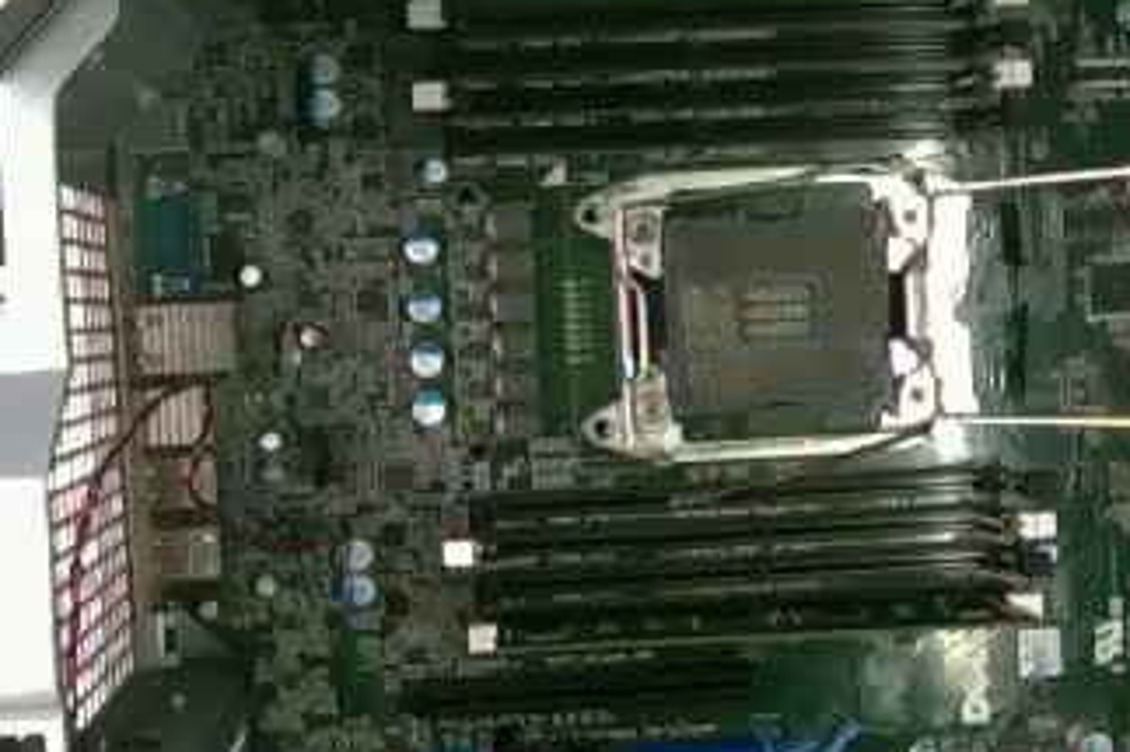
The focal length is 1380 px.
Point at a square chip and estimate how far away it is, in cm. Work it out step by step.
Position in the image: (771, 278)
Edge pixels: (769, 193), (779, 434)
Size in the image = sqrt((779 - 769)^2 + (434 - 193)^2) = 241 px
True size ≈ 6.3 cm
Distance = focal length * true size / size in the image = 1380 * 6.3 / 241 = 36.1 cm
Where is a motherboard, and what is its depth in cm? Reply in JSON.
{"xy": [750, 382], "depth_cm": 35.9}
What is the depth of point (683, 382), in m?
0.358
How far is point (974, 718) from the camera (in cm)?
36.5
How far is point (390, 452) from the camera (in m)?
0.358
